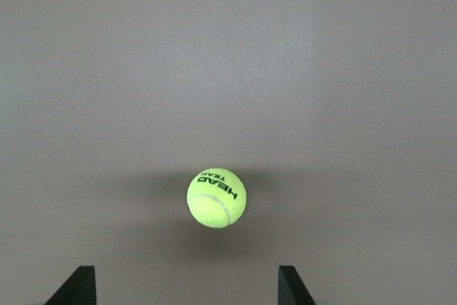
**How big is the gap between the gripper tips and the ball at (x=217, y=198)?**
16.1 centimeters

